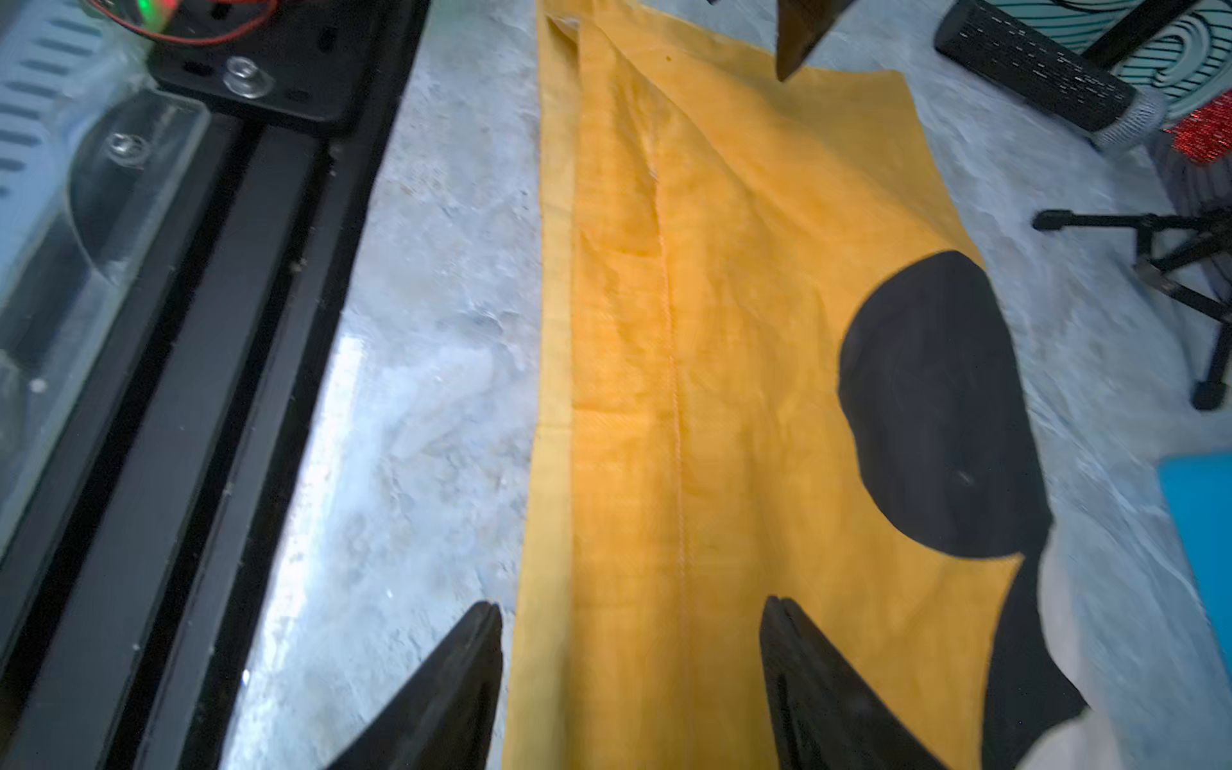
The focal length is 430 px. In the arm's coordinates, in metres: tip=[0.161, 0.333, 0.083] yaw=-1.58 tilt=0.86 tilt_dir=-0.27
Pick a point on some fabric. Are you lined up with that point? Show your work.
Fabric: at (767, 450)
Where the gripper would land if lowered vertically: (568, 598)
Offset right in the picture ~ 0.081 m
Offset up in the picture ~ 0.053 m
Picture right, in the arm's axes = (cos(yaw), sin(yaw)) = (cos(-1.58), sin(-1.58)) = (-0.009, -1.000)
Picture up, in the arm's axes = (-sin(yaw), cos(yaw)) = (1.000, -0.009)
Move = offset right * picture right + offset up * picture up = 0.081 * (-0.009, -1.000) + 0.053 * (1.000, -0.009) = (0.052, -0.081) m
Target = tip + move = (0.161, 0.333) + (0.052, -0.081) = (0.213, 0.252) m
Distance to move = sqrt(0.052**2 + (-0.081)**2) = 0.096 m
Lined up (within 0.02 m)? 0.096 >= 0.02, so no
